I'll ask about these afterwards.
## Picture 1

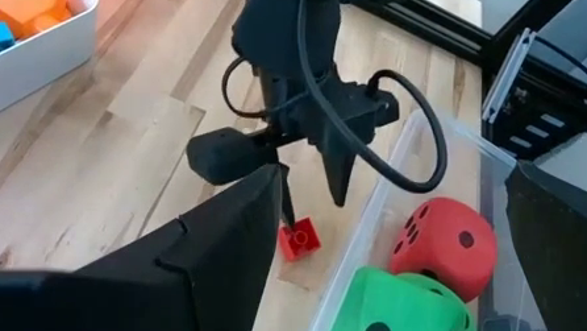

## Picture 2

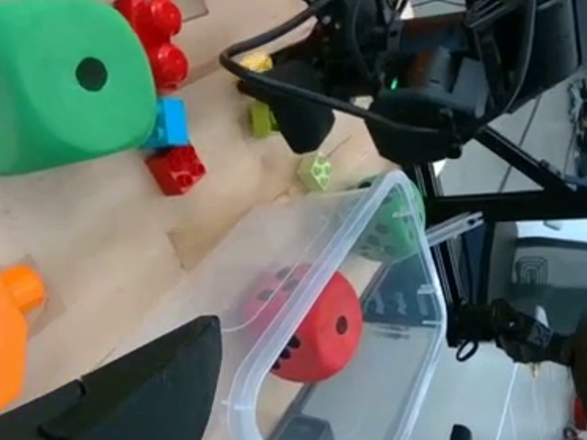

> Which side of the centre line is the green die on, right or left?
left
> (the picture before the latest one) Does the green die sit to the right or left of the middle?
right
